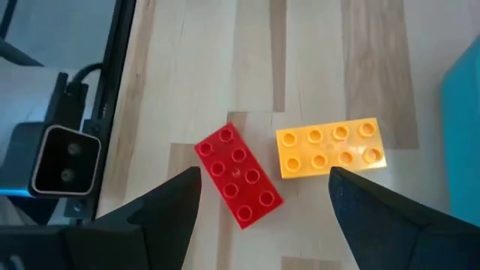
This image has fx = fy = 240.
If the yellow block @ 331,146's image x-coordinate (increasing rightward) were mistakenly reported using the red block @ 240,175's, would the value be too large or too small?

Too small.

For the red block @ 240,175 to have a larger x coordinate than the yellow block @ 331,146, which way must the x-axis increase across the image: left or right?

Left.

